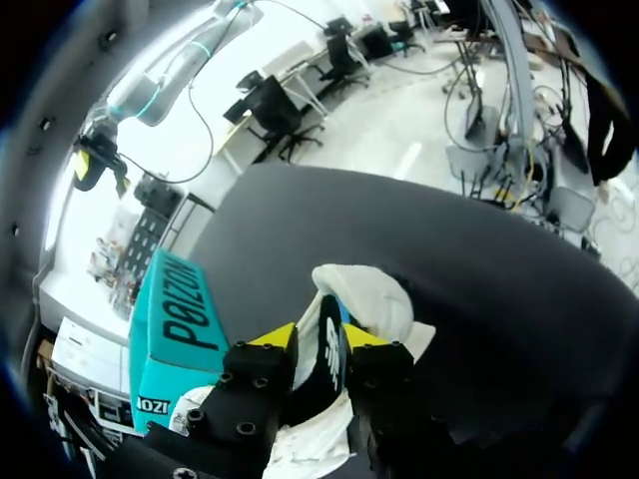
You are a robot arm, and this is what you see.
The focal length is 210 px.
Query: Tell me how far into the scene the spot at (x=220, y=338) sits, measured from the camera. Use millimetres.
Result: about 335 millimetres
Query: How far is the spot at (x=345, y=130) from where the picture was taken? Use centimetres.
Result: about 196.7 centimetres
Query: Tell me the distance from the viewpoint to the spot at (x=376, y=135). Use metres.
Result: about 1.623 metres
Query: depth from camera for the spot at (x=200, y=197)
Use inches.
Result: about 97.1 inches
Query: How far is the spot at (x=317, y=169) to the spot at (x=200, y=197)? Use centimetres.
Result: about 266.0 centimetres
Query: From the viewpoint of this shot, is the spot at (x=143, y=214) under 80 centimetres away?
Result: no
